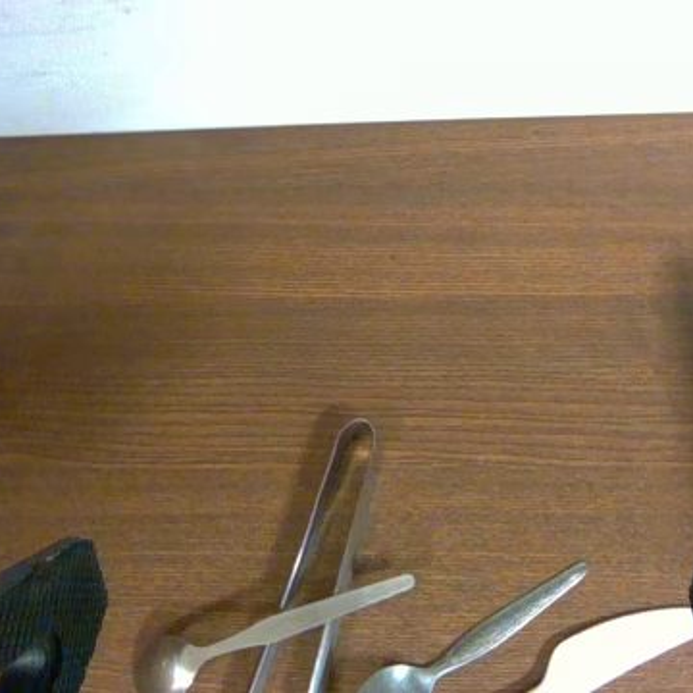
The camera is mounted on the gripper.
Input: Work out how much the end effector should move sideways and vertically to point at the small spoon located at column 480, row 638.
[1] left 3.6 centimeters and up 17.5 centimeters
[2] right 3.6 centimeters and down 17.5 centimeters
[3] left 3.6 centimeters and down 17.5 centimeters
[4] right 3.6 centimeters and up 17.5 centimeters
Output: 2
Input: Are my finger tips less than 10 centimeters off from the thin metal utensil located at column 359, row 426?
[1] Yes
[2] No
Output: 2
